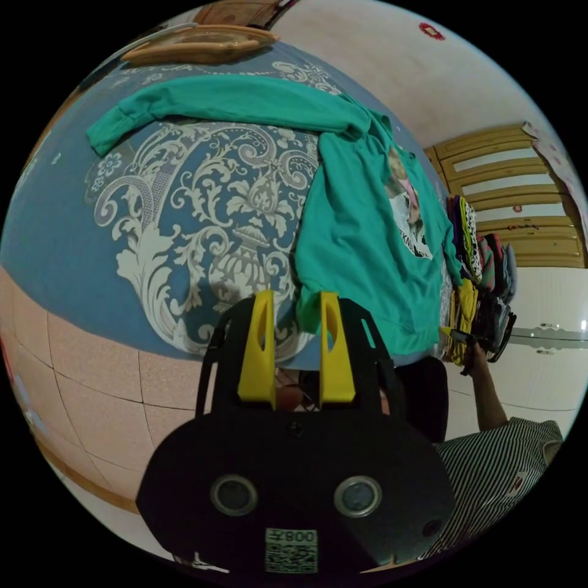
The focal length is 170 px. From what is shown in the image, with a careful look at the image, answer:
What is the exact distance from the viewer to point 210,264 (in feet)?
0.664

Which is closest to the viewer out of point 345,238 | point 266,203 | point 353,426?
point 353,426

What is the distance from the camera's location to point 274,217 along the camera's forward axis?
244 mm

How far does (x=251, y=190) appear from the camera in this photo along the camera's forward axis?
224 mm

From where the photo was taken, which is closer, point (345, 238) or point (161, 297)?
point (161, 297)

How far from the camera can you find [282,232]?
0.253 metres

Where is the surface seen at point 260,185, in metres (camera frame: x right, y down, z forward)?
(-0.058, -0.177, 0.230)

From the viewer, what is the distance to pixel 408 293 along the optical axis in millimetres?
432

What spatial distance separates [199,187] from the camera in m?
0.188

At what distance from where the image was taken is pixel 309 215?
265 millimetres

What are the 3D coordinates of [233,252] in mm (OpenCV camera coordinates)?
(-86, -63, 217)

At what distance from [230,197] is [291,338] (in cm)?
22.5

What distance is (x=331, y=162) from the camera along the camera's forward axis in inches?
11.10

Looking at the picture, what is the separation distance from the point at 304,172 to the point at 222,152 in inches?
5.94

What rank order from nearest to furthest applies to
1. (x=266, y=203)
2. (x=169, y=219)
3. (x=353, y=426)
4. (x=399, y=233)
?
(x=353, y=426) < (x=169, y=219) < (x=266, y=203) < (x=399, y=233)

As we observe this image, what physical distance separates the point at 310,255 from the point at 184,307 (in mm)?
193

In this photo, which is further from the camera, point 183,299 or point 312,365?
point 312,365

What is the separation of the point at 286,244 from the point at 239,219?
0.078 metres

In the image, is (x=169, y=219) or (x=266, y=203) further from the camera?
(x=266, y=203)

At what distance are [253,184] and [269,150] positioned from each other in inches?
3.46

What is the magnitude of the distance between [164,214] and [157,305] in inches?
4.67

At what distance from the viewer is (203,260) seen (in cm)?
19.8

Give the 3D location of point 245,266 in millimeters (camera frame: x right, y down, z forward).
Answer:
(-71, -45, 226)
